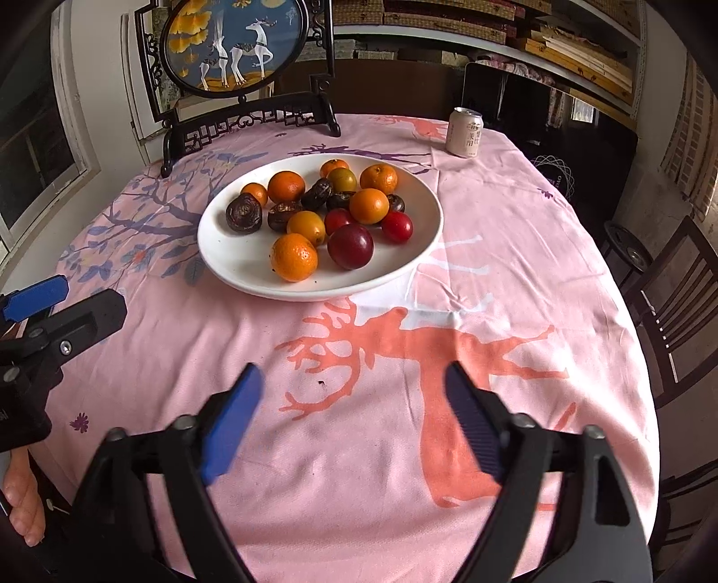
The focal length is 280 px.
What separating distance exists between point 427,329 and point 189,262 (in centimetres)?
25.5

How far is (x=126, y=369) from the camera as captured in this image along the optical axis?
179 mm

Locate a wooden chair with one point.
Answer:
[673, 305]

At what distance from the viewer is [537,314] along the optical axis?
216 millimetres

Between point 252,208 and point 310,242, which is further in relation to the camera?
point 252,208

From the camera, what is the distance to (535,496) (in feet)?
0.133

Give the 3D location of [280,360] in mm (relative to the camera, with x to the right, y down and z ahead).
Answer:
(-56, 50, 196)

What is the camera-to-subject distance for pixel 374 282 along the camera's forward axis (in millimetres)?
197

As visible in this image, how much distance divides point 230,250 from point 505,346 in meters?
0.267

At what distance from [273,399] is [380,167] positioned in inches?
10.70

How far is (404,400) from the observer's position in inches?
6.85

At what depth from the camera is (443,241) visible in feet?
0.909

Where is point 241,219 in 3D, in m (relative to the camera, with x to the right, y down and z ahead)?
(-0.119, -0.078, 0.266)

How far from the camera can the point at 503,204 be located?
0.327 m

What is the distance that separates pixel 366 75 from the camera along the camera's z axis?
2.963 feet

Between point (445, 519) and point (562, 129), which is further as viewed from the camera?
point (562, 129)

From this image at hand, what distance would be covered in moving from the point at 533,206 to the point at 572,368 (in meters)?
0.257

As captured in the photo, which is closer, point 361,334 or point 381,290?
point 361,334
